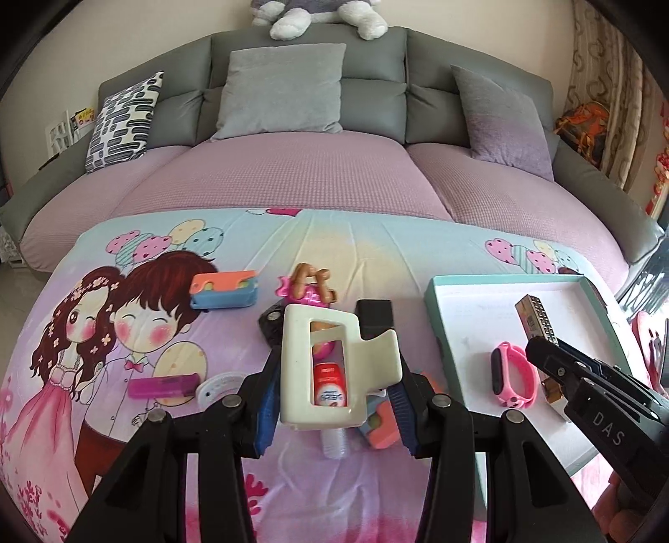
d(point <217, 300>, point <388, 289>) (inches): 6.8
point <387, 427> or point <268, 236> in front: point <387, 427>
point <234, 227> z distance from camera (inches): 12.8
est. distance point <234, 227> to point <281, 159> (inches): 10.2
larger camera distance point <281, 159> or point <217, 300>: point <281, 159>
